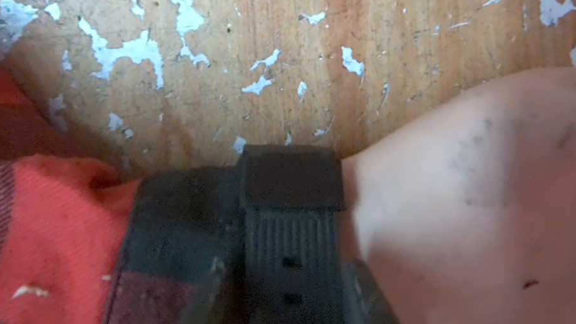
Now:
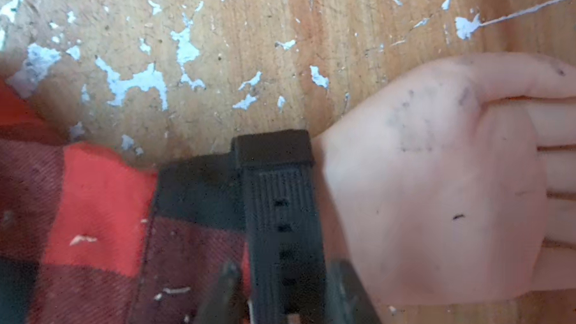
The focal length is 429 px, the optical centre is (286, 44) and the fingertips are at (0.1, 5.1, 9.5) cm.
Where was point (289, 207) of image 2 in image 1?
[303, 269]
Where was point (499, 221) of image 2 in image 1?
out of view
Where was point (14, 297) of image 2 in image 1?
out of view
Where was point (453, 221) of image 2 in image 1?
[523, 290]
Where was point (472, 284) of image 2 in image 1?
out of view
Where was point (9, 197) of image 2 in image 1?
out of view
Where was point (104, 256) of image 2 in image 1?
[56, 315]
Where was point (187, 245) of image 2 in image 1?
[164, 309]
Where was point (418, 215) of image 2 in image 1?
[476, 282]
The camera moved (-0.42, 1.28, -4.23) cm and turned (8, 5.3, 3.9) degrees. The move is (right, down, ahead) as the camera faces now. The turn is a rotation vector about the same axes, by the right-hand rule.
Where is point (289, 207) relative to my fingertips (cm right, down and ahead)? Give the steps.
Same point in image 1: (303, 269)
Lens distortion: small
With the camera's turn undone = (303, 269) rotated by (-8, -5.3, -3.9) degrees = (282, 351)
Parallax in y = 351 - 207 = 144 px
Pixels from centre = 351 - 44 = 307 px
Depth = (focal length * move down - pixels from centre * move ahead) / parallax = (429 * 1.28 - 307 * (-4.23)) / 144 = (549.12 - (-1298.61)) / 144 = 1847.73 / 144 = 12.8 cm
Right of the camera ~ 0.1 cm
Down from the camera ~ 4.5 cm
From the fingertips = (right, down, depth) - fingertips = (0.1, 4.5, 12.8) - (0.1, 5.1, 9.5) = (0.0, -0.6, 3.3) cm
Would the fingertips close on that exact spot? no
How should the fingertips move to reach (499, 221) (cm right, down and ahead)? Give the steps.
Same point in image 1: out of view, so can't triangulate
Depth by eye ~ 16.2 cm
Right of the camera ~ 8.0 cm
Down from the camera ~ 6.3 cm
From the fingertips = (right, down, depth) - fingertips = (8.0, 6.3, 16.2) - (0.1, 5.1, 9.5) = (7.9, 1.2, 6.7) cm
Would the fingertips close on that exact spot? no
